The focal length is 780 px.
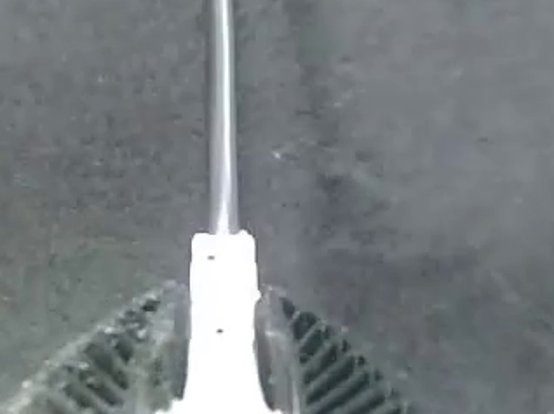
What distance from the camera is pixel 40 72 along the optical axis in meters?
0.143

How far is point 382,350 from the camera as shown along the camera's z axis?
0.161 meters

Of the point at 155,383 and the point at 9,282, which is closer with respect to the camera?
the point at 155,383

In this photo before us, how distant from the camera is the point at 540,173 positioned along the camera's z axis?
0.149 m

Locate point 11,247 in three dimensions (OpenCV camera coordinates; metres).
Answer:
(-0.052, 0.008, 0.155)

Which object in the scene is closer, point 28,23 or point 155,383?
point 155,383

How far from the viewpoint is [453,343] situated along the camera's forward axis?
0.526ft

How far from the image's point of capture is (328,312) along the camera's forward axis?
0.519ft

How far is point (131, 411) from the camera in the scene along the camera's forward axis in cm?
9.9

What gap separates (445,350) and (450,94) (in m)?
0.053

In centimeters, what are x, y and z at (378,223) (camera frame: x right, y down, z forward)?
(2.0, 0.3, 15.2)

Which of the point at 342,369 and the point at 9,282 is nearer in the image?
the point at 342,369

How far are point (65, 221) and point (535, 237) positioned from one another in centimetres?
9.2

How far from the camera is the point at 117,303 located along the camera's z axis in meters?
0.158

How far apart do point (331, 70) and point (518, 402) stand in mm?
81

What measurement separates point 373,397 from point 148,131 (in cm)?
6.9

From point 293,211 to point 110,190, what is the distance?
35 millimetres

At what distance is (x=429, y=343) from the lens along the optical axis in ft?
0.526

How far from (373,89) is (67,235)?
0.215 ft

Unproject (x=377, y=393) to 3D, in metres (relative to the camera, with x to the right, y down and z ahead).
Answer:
(0.013, 0.025, 0.103)

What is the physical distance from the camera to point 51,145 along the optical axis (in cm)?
14.8
